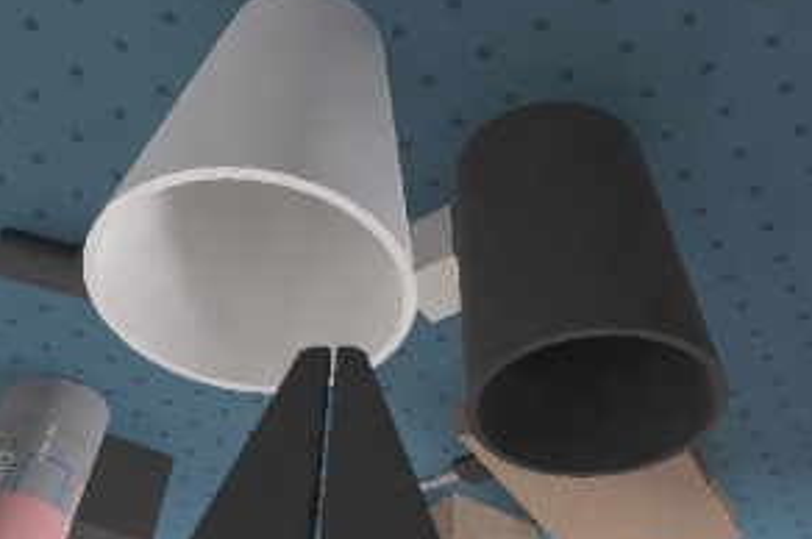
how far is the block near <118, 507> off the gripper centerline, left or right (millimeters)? 138 mm left, approximately.
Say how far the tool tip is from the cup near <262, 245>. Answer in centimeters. Close to 13.1 cm.
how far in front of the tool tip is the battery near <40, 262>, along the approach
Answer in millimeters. 147 mm along the approach axis.
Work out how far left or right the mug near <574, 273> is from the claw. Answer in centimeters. It's 5.7 cm right.
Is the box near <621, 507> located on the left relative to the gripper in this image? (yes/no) No.
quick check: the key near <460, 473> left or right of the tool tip The answer is right.
